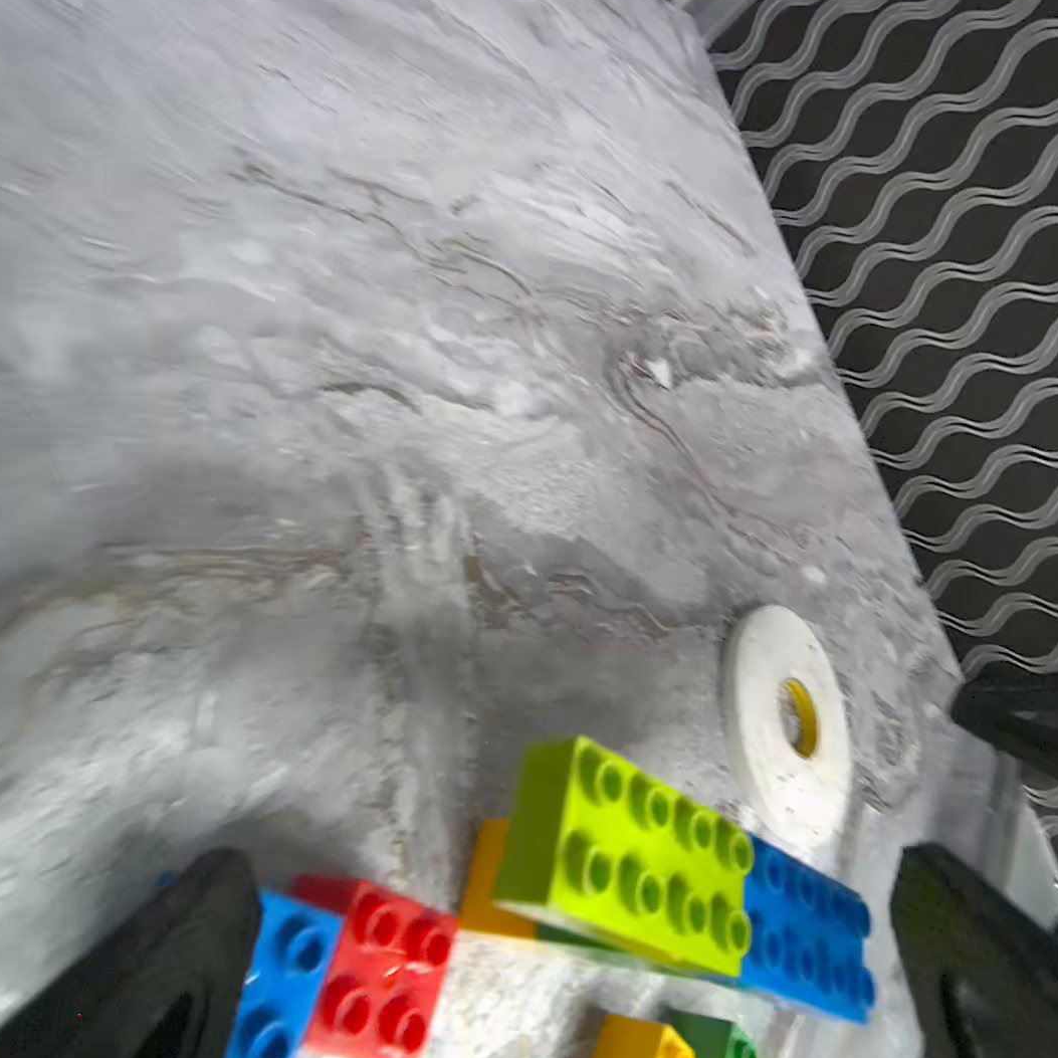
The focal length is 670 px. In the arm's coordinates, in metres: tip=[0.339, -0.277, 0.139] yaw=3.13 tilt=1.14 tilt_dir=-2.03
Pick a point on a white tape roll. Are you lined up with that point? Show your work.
White tape roll: pixel (785, 726)
Spot straight below the gripper: (312, 894)
Offset right in the picture ≈ 0.278 m
Offset up in the picture ≈ 0.079 m
Picture right, in the arm's axes = (cos(yaw), sin(yaw)) = (cos(3.13), sin(3.13)) = (-1.000, 0.012)
Picture up, in the arm's axes = (-sin(yaw), cos(yaw)) = (-0.012, -1.000)
Move = offset right × picture right + offset up × picture up = 0.278 × (-1.000, 0.012) + 0.079 × (-0.012, -1.000) = (-0.279, -0.076) m
Goal = tip + move = (0.339, -0.277) + (-0.279, -0.076) = (0.060, -0.353) m
Distance to move = √((-0.279)² + (-0.076)²) = 0.289 m
Lined up (within 0.02 m)? 0.289 ≥ 0.02, so no
